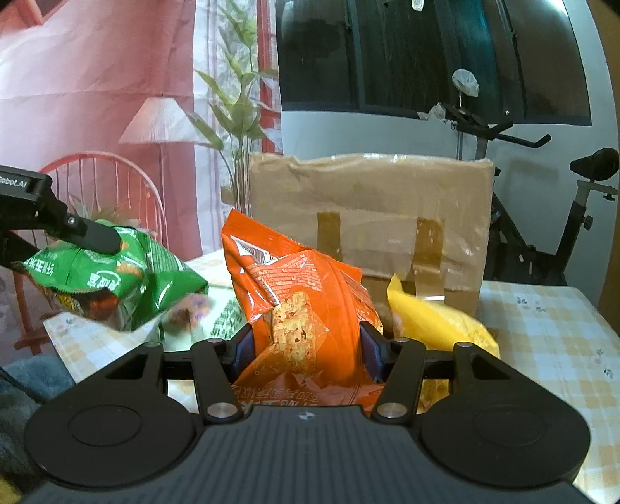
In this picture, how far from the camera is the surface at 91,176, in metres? around 0.471m
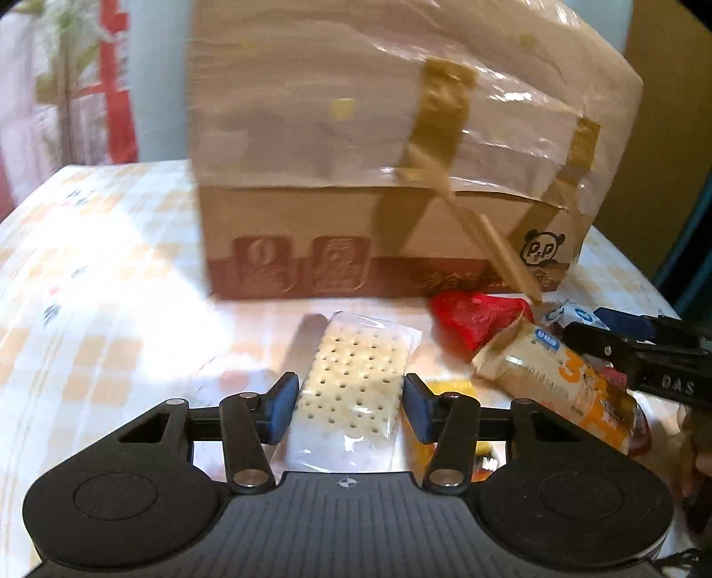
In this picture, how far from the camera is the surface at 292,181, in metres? around 0.153m
